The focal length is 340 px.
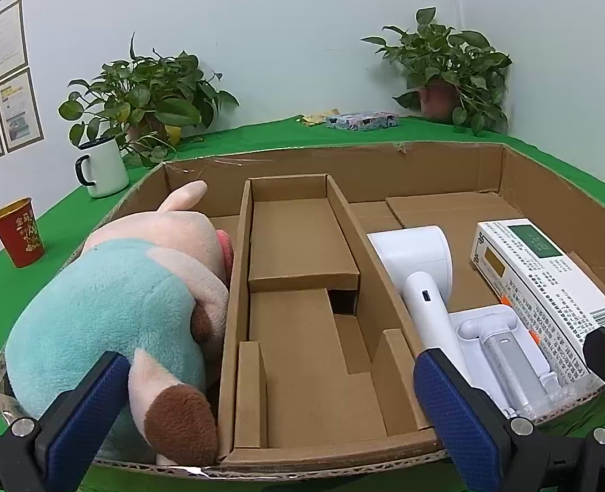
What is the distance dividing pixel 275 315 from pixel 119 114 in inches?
32.98

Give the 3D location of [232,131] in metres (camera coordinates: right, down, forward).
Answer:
(-0.221, -0.369, 1.039)

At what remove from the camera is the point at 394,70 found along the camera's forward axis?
1.050 metres

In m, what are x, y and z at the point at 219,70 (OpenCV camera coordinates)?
(-0.265, -0.590, 1.008)

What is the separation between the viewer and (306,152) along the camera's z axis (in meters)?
0.387

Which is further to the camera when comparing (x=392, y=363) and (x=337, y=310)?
(x=337, y=310)

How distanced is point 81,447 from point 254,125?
3.765 feet

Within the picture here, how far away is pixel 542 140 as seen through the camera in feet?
2.347

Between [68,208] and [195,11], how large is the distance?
79.5 cm

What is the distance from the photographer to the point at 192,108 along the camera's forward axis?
79.0cm

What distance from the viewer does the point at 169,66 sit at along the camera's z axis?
0.843 meters

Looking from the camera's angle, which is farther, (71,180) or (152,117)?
(71,180)

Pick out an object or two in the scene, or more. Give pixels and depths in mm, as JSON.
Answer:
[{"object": "box", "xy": [382, 180], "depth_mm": 405}, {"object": "toy", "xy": [115, 307], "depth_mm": 106}]

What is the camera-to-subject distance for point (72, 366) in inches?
3.63

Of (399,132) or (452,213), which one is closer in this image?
(452,213)

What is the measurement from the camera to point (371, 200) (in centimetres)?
41.5

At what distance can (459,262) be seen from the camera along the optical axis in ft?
0.931

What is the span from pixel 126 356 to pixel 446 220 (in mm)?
344
